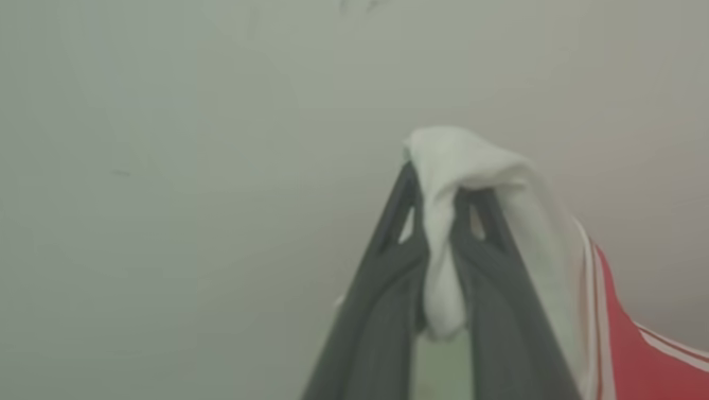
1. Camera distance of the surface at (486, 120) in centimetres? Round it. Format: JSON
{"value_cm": 26}
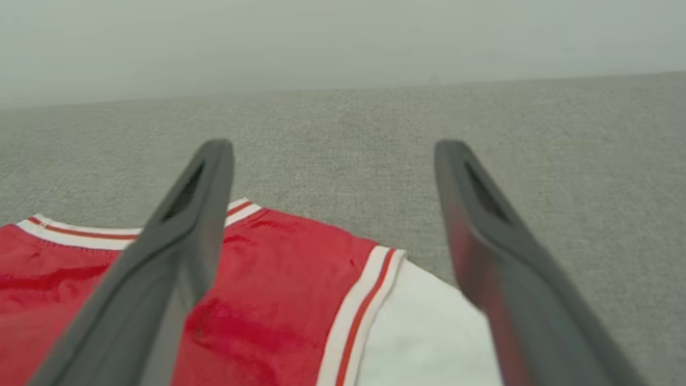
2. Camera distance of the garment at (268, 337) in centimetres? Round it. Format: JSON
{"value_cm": 25}
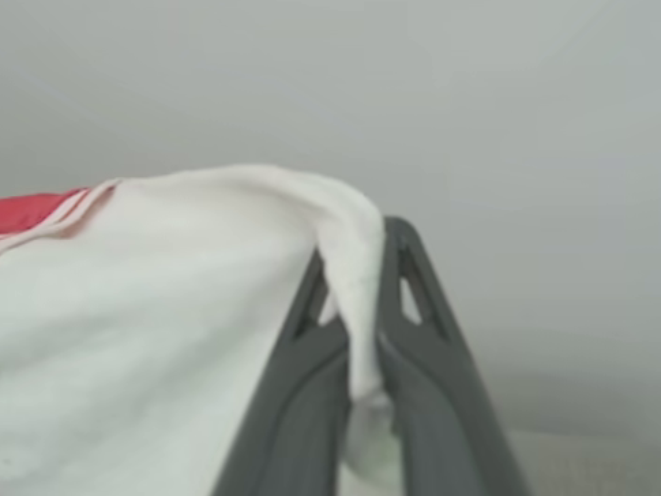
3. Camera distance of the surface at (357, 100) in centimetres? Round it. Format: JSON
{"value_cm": 45}
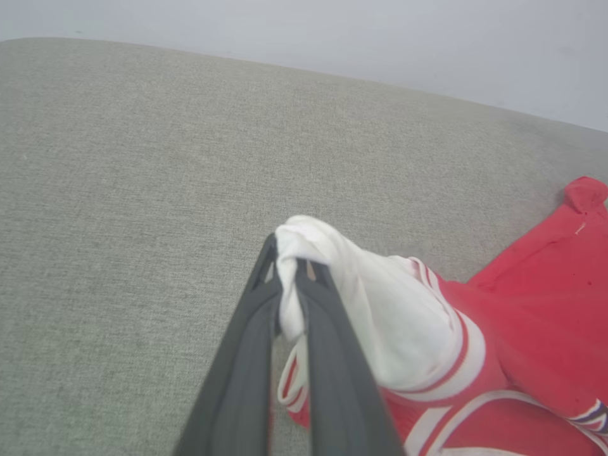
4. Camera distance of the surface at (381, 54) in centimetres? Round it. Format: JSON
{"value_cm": 57}
